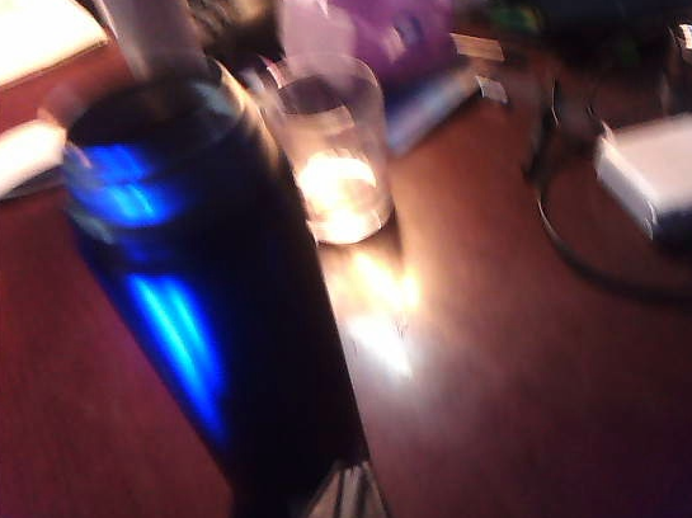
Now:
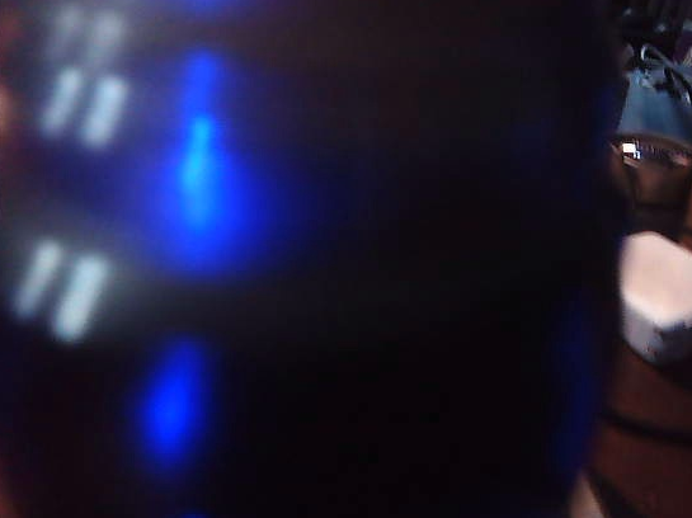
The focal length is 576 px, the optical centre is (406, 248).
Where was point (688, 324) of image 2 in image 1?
[684, 207]
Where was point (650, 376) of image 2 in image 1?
[646, 248]
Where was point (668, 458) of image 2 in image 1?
[630, 309]
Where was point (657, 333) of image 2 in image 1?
[655, 214]
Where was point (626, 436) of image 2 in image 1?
[603, 291]
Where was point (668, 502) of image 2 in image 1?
[615, 337]
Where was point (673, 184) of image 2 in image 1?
out of view
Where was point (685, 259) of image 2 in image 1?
out of view
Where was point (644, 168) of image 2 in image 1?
out of view
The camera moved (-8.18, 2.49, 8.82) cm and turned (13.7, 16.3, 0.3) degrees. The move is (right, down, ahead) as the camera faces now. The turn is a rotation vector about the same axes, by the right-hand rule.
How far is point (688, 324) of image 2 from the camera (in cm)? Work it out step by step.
Same point in image 1: (684, 207)
Lens distortion: small
Without the rotation = (684, 207) rotated by (-13.7, -16.3, -0.3) degrees = (503, 343)
Shift in x = 503 - 688 = -185 px
Pixels from centre = 503 - 406 = 97 px
Depth = (focal length * move right - pixels from centre * move ahead) / shift = (576 * (-8.18) - 97 * 8.82) / (-185) = (-4711.68 - 855.54) / (-185) = -5567.22 / (-185) = 30.1 cm
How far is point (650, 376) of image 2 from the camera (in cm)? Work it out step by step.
Same point in image 1: (646, 248)
Lens distortion: small
Without the rotation = (646, 248) rotated by (-13.7, -16.3, -0.3) degrees = (473, 383)
Shift in x = 473 - 650 = -177 px
Pixels from centre = 473 - 406 = 67 px
Depth = (focal length * move right - pixels from centre * move ahead) / shift = (576 * (-8.18) - 67 * 8.82) / (-177) = (-4711.68 - 590.94) / (-177) = -5302.62 / (-177) = 30.0 cm
